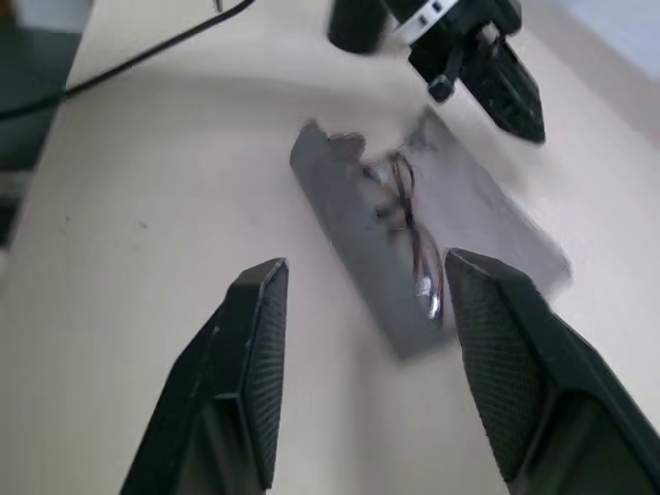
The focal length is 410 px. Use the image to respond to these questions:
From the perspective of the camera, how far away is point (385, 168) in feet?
0.92

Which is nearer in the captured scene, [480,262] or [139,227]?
[480,262]

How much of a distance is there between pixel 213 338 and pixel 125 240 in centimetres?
16.6

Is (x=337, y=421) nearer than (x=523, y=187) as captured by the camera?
Yes

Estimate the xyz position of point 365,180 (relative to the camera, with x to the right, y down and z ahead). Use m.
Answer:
(0.026, -0.043, 0.269)

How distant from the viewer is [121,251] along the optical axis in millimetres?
204

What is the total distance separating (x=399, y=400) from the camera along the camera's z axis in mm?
185

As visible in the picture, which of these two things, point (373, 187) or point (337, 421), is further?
point (373, 187)

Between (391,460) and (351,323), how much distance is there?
0.216ft

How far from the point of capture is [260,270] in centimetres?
8.6

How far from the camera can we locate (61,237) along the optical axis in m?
0.20

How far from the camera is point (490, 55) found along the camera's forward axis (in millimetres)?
257

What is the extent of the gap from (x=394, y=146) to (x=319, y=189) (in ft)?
0.34

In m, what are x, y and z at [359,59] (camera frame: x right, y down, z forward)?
(0.032, -0.184, 0.399)

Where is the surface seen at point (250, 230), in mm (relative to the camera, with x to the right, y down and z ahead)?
(-43, -9, 232)

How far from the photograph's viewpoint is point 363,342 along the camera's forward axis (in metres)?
0.20

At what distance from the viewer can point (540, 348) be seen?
0.06 metres

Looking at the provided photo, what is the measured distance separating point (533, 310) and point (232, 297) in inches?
2.05

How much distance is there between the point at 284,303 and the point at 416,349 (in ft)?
0.39

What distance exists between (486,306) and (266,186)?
7.86 inches

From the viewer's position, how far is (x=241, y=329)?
6.7 cm

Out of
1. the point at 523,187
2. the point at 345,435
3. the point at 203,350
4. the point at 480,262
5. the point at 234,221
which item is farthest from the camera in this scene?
the point at 523,187

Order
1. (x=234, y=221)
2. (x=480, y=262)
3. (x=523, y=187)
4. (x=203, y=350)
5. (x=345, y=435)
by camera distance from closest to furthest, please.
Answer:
1. (x=203, y=350)
2. (x=480, y=262)
3. (x=345, y=435)
4. (x=234, y=221)
5. (x=523, y=187)
